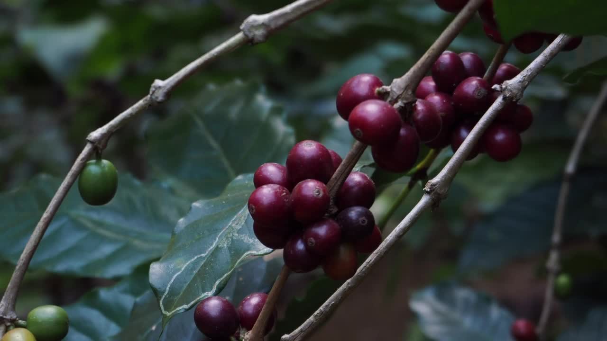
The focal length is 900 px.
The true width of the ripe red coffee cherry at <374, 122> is 1.4 cm.
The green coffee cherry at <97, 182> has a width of 1.2 cm.
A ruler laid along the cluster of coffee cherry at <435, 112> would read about 5.4 cm.
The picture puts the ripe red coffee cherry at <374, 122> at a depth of 23.5 cm.
